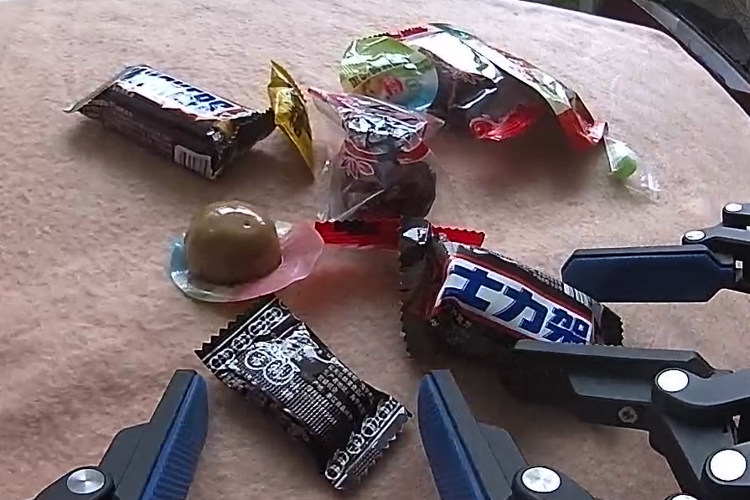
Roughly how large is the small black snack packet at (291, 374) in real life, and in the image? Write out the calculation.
Physical size ~ 4.9 cm
Opposite edges: (233, 320), (378, 456)
Apparent size = sqrt((378 - 233)**2 + (456 - 320)**2) = 199 px
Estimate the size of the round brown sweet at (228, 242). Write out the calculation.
Physical size ~ 2.6 cm
Opposite edges: (185, 249), (277, 235)
Apparent size = sqrt((277 - 185)**2 + (249 - 235)**2) = 93 px
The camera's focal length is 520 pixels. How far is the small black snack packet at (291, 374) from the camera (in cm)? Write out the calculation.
Distance = focal length * physical size / apparent size = 520 * 4.9 / 199 = 12.8 cm
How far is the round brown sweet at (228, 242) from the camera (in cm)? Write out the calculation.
Distance = focal length * physical size / apparent size = 520 * 2.6 / 93 = 14.5 cm
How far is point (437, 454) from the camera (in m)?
0.099
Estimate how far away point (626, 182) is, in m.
0.218
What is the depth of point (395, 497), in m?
0.113
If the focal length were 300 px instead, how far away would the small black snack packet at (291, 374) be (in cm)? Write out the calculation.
Distance = focal length * physical size / apparent size = 300 * 4.9 / 199 = 7.4 cm
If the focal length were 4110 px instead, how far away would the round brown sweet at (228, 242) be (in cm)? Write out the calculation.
Distance = focal length * physical size / apparent size = 4110 * 2.6 / 93 = 114.9 cm
